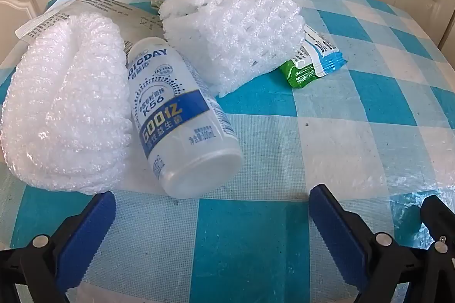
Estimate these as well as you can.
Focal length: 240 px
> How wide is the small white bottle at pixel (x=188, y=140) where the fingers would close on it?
3.7 centimeters.
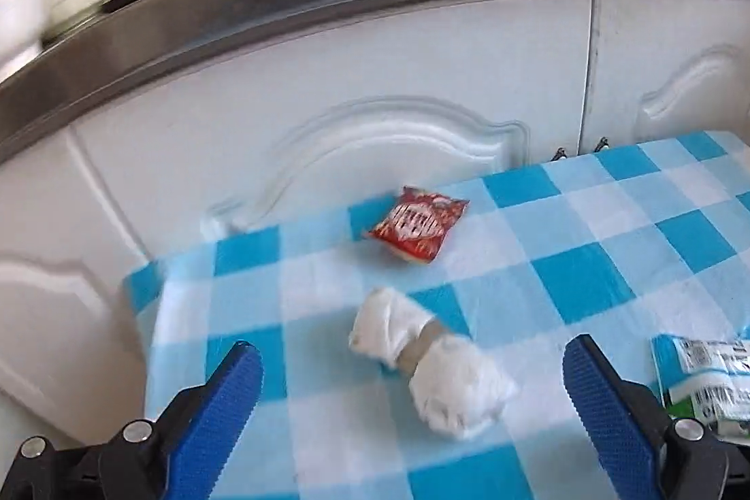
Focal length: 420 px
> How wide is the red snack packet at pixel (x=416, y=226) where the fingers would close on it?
4.4 centimeters.
